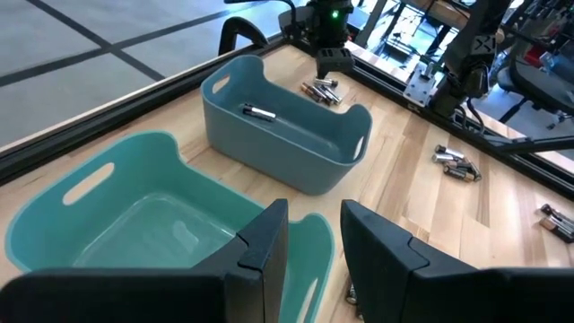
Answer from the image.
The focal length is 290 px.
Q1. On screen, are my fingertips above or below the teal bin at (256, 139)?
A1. below

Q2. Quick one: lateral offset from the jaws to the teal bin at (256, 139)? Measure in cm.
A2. 4.9 cm to the left

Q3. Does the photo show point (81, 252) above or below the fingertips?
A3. below

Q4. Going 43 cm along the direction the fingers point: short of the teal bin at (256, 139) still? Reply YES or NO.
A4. NO

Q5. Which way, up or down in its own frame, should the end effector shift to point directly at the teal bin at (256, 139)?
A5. down

